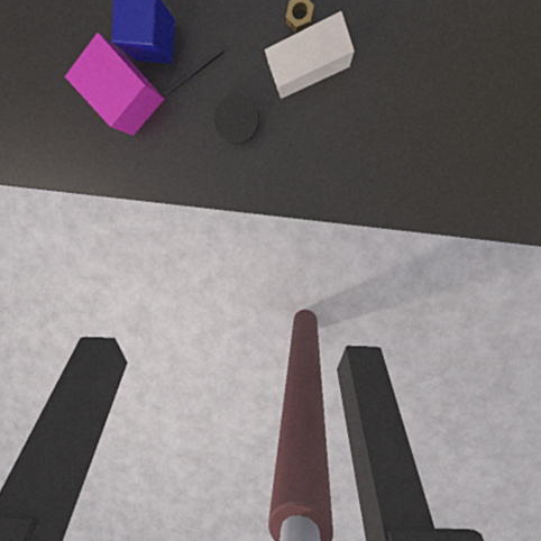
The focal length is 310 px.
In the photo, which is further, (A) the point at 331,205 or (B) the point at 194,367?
(B) the point at 194,367

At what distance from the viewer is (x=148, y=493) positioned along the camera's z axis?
57.66 inches

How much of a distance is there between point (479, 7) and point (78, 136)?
1.525ft

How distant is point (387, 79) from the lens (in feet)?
1.06

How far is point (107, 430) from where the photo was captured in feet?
4.64

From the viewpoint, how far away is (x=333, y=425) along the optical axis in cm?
127.1

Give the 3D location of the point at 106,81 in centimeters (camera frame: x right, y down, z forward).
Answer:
(-17.5, -20.1, 31.5)

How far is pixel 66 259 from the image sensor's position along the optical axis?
4.104 ft

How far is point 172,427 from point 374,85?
1.47 m

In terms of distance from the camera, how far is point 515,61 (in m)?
0.31

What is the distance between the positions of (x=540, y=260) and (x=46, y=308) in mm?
1883

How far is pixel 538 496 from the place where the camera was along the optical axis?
1.23 meters

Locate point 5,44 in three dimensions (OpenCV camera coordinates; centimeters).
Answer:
(-33.0, -28.1, 36.1)

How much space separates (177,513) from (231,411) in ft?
2.03

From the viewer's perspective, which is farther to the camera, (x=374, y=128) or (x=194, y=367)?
(x=194, y=367)

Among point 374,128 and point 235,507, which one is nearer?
point 374,128

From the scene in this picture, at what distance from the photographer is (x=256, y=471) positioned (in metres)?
1.36
